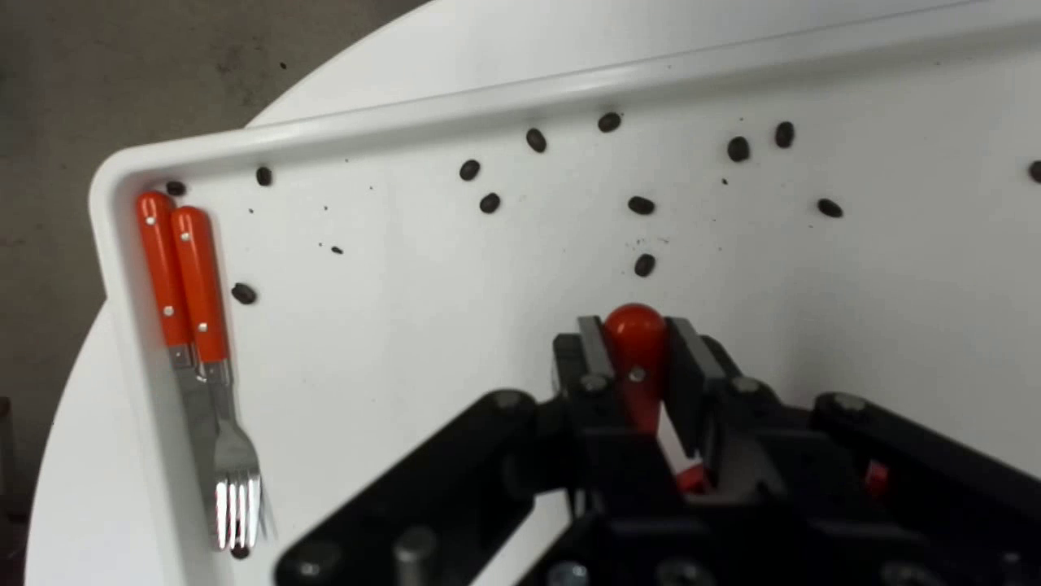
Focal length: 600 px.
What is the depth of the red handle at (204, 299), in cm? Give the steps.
Physical size ~ 8.5 cm
Edges: (187, 207), (216, 360)
Size in pixels = sqrt((216 - 187)**2 + (360 - 207)**2) = 156 px
Depth = focal length * physical size / size in pixels = 600 * 8.5 / 156 = 32.7 cm
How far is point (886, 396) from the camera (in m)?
0.286
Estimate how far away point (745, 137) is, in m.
0.281
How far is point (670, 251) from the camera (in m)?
0.294
